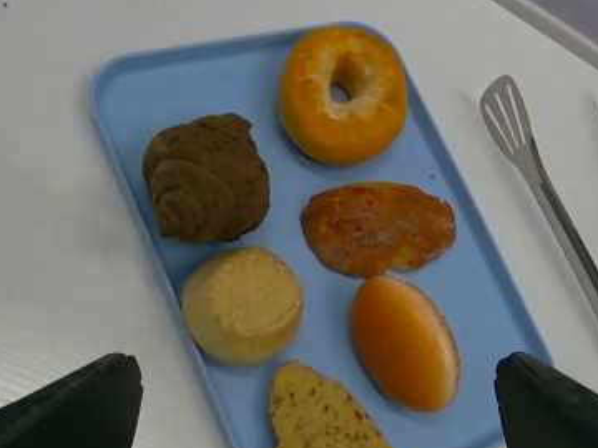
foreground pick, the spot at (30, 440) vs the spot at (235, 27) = spot at (30, 440)
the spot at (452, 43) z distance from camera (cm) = 52.1
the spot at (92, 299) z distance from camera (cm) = 35.5
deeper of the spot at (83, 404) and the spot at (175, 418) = spot at (175, 418)
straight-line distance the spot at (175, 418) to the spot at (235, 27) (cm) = 26.5
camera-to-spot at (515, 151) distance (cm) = 49.6
